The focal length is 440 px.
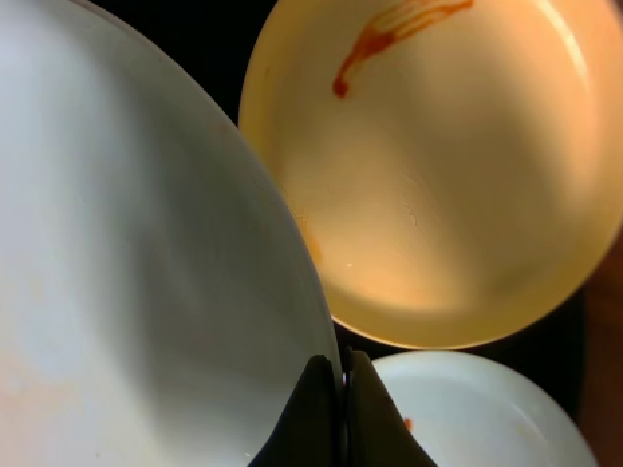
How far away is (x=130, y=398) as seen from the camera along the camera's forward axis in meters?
0.123

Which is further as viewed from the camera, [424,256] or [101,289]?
[424,256]

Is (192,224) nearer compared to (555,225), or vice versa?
(192,224)

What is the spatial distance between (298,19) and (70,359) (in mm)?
156

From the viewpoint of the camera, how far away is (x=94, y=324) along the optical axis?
0.122 meters

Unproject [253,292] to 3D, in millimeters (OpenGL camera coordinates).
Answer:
(-14, -15, -110)

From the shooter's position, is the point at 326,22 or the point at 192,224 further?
the point at 326,22

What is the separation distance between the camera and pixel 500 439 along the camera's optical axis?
221 millimetres

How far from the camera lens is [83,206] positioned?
0.115 m

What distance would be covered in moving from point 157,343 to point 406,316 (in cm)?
12.6

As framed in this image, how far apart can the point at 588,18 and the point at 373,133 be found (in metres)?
0.152

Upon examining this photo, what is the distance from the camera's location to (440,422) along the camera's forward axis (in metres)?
0.213

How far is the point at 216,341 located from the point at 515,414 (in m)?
0.180

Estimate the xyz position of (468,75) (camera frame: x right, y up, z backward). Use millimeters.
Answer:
(80, 80, -217)

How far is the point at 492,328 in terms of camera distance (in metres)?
0.215

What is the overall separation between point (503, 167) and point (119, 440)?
205 mm

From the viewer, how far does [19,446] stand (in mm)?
133

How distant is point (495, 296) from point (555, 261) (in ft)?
0.134

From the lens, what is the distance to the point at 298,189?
0.641 feet

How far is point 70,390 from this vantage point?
12.7 cm

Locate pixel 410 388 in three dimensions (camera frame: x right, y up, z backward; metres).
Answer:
(0.048, -0.074, -0.207)
